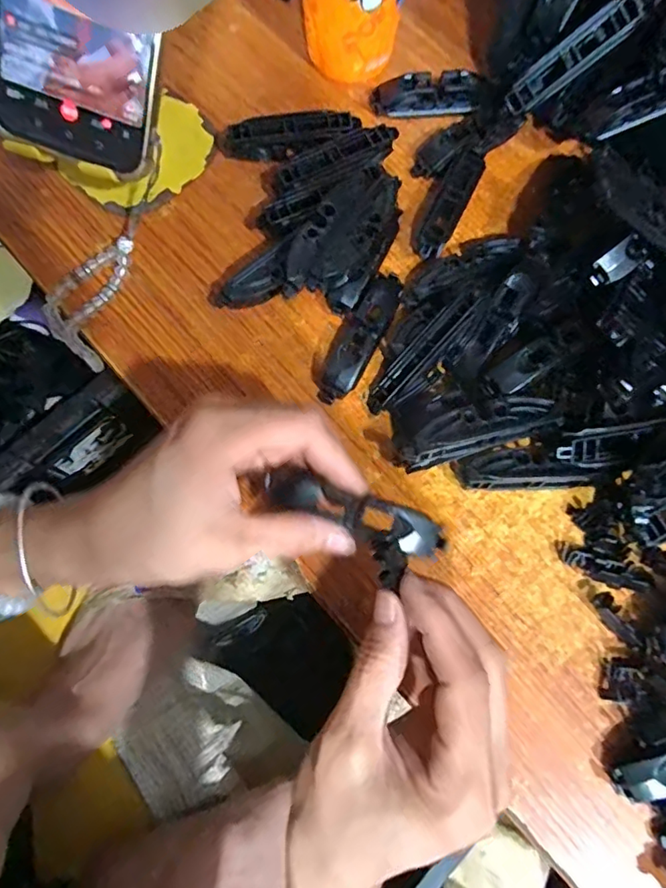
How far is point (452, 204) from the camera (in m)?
0.31
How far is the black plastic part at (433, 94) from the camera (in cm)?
34.5
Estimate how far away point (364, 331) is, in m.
0.29
